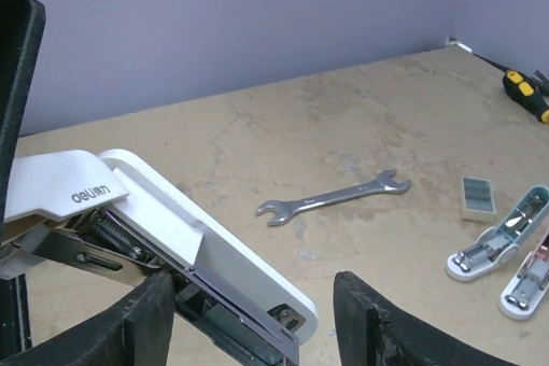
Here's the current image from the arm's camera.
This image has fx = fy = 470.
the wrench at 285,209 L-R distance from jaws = 2.9 cm right
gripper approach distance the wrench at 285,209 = 23.5 cm
